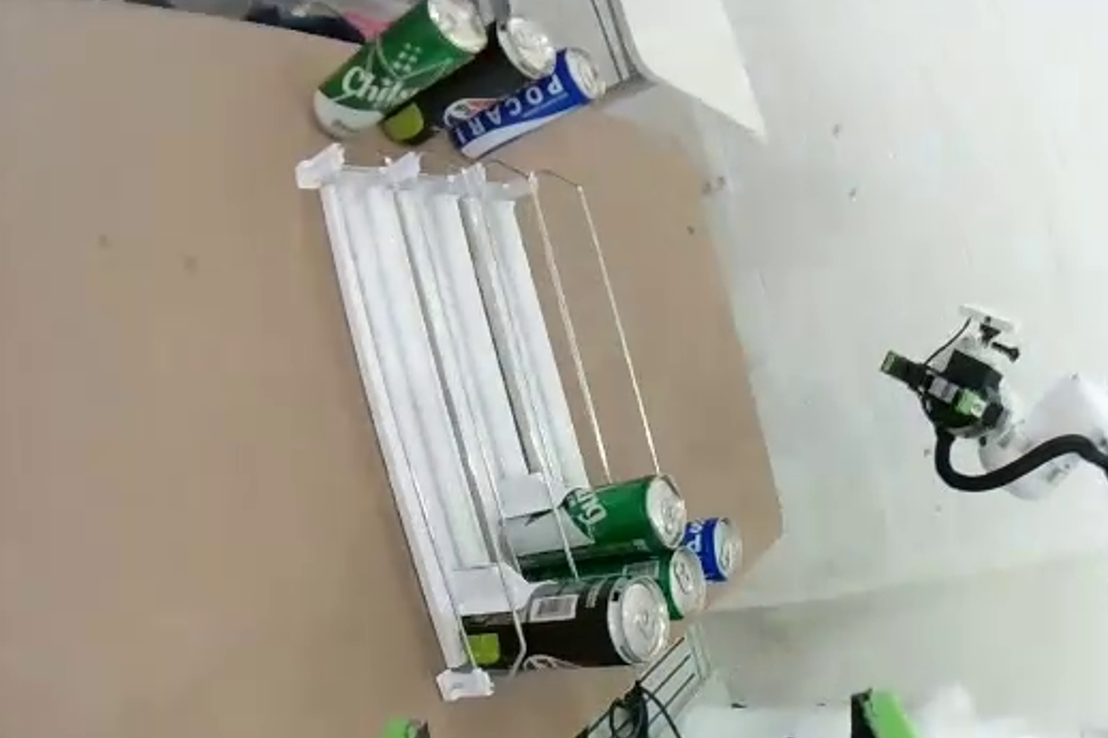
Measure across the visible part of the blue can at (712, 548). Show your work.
Actual size ≈ 4.7 cm
Opposite edges: (712, 518), (712, 580)
Size in the image = 580 - 518 = 62 px
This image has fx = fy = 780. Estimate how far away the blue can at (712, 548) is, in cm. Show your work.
Depth = focal length · actual size / size in the image = 780 · 4.7 / 62 = 59.1 cm
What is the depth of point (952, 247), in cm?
177.4
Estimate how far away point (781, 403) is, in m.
2.049
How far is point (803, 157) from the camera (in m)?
1.873
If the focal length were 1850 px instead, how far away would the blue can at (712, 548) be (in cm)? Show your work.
Depth = focal length · actual size / size in the image = 1850 · 4.7 / 62 = 140.2 cm
